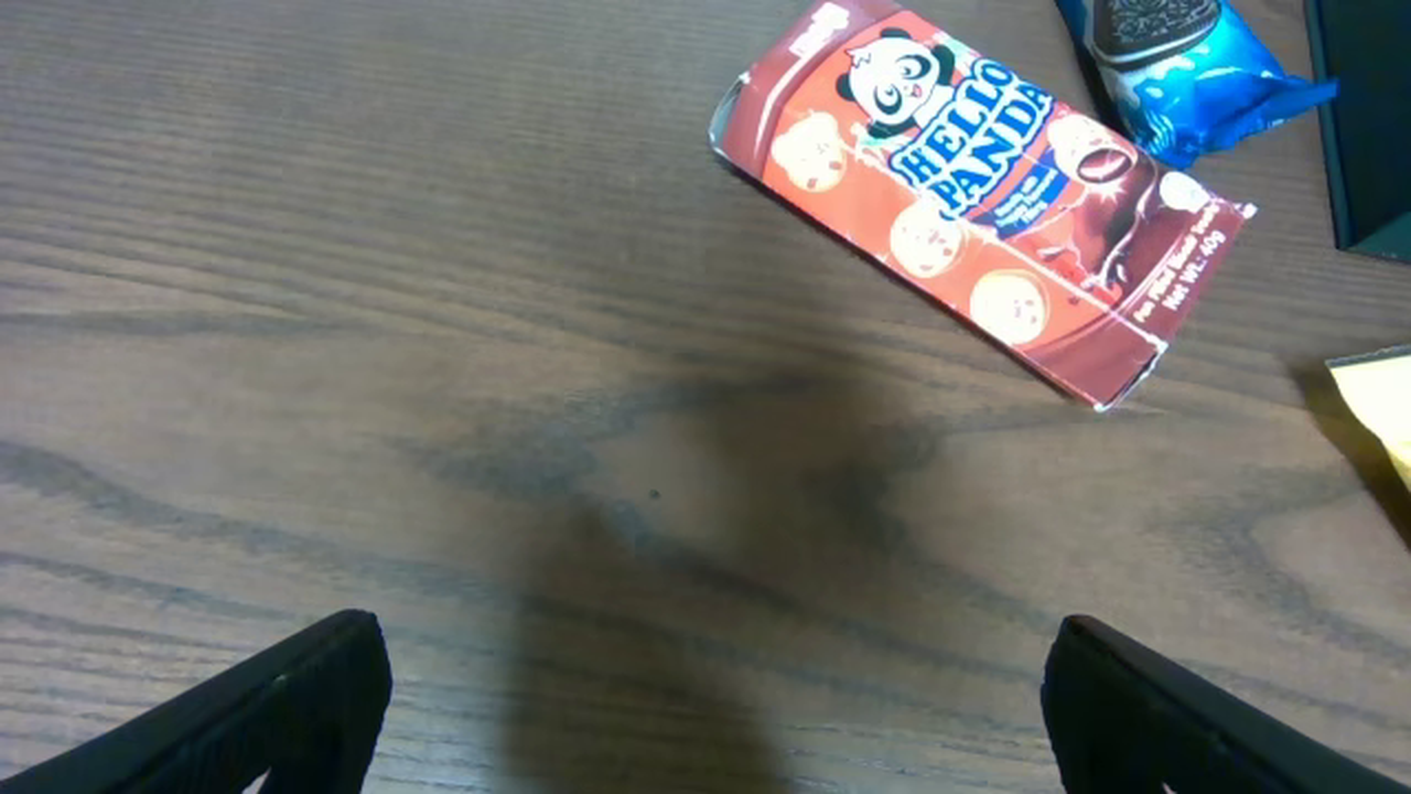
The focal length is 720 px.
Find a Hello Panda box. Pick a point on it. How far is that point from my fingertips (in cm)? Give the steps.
Where the fingertips would meet: pixel (705, 653), depth ~ 9.5 cm
Hello Panda box: pixel (982, 195), depth ~ 19.9 cm
Forward = object depth - fingertip depth = 19.9 - 9.5 = 10.4 cm
Right of the fingertips ~ 7.6 cm
Down from the fingertips ~ -9.1 cm
Distance = sqrt(forward**2 + right**2 + down**2) = sqrt(10.4**2 + 7.6**2 + (-9.1)**2) = 15.8 cm
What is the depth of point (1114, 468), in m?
0.212
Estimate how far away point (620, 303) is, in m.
0.225
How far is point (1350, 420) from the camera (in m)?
0.221
